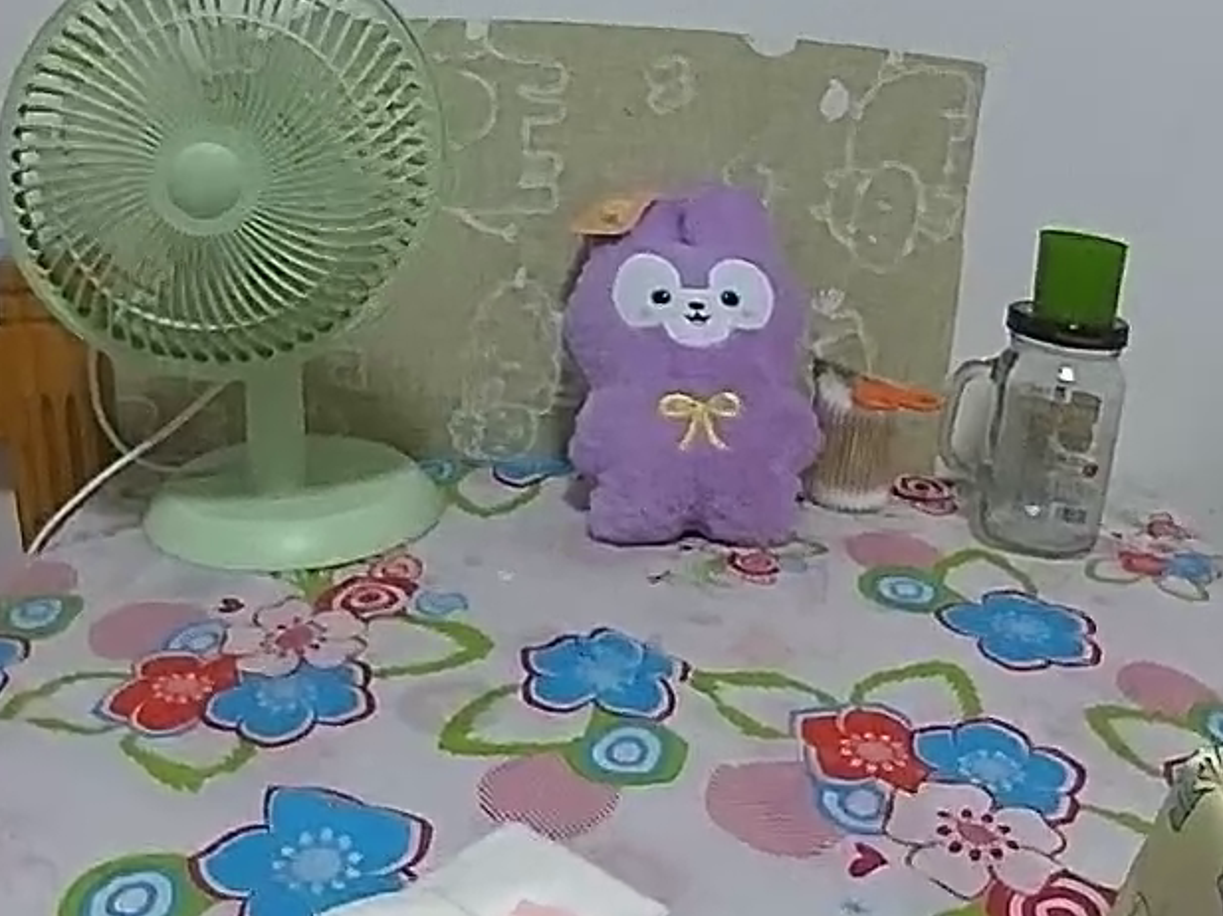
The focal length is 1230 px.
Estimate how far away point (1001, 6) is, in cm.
69.5
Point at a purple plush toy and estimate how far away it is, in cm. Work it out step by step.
Pixel: (680, 318)
Endpoints: (584, 373), (806, 360)
Apparent span = sqrt((806 - 584)^2 + (373 - 360)^2) = 222 px
Actual span ≈ 12.6 cm
Depth = focal length * actual span / apparent span = 1230 * 12.6 / 222 = 69.8 cm
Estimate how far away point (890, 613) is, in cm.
61.7
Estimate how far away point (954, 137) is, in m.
0.732
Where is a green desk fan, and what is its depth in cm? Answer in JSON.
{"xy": [217, 175], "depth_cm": 48.0}
